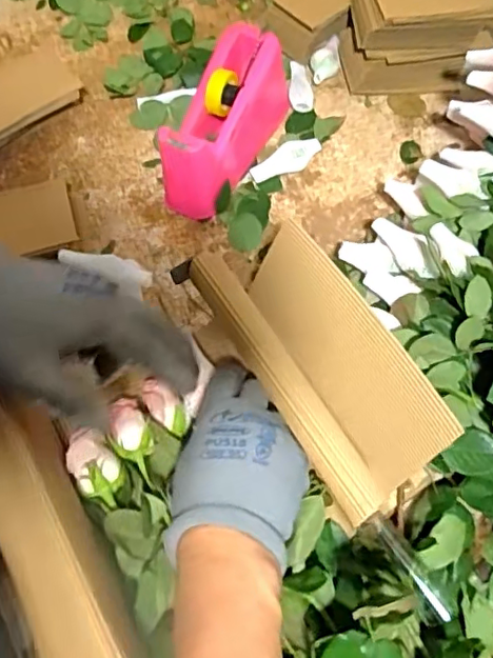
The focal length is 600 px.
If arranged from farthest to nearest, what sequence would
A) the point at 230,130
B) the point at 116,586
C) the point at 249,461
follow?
the point at 230,130 > the point at 116,586 > the point at 249,461

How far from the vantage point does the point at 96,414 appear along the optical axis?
0.409 meters

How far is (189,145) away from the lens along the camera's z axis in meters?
0.574

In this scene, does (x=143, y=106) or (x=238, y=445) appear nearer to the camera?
(x=238, y=445)

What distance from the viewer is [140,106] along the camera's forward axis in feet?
2.321

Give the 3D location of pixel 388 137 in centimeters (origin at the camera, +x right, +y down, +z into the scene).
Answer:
(17.0, -23.2, 67.7)

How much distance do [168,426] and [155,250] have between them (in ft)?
0.752

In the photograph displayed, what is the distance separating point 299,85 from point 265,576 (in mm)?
534

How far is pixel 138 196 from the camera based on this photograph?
677mm

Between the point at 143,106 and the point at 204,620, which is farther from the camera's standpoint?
the point at 143,106

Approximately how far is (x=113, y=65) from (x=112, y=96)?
5.7 cm

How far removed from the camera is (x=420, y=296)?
21.46 inches

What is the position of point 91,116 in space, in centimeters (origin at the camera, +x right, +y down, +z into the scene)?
(-18.9, -26.5, 72.8)

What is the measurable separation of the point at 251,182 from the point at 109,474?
34.1cm

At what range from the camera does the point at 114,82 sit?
73.1 centimetres

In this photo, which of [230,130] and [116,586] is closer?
[116,586]

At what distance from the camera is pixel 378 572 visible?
451 millimetres

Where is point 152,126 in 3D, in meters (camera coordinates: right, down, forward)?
(-0.114, -0.250, 0.717)

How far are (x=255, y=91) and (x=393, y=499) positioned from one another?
16.86 inches

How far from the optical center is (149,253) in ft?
2.148

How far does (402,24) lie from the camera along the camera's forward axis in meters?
0.606

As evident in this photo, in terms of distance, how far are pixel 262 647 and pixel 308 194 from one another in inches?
17.46

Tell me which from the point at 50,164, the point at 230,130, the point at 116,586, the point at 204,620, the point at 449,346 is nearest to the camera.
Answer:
the point at 204,620
